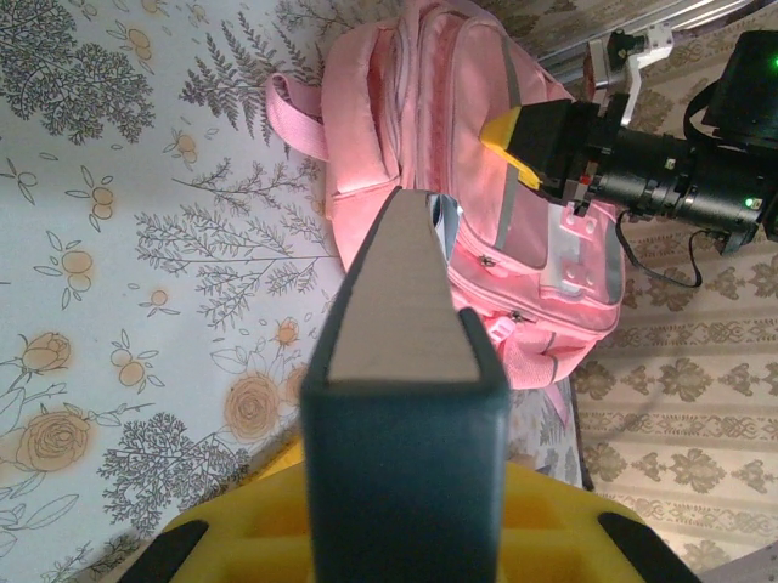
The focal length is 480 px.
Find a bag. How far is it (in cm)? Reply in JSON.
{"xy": [415, 81], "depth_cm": 34.6}
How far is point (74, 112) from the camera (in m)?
0.234
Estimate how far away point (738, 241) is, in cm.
32.4
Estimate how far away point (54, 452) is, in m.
0.211
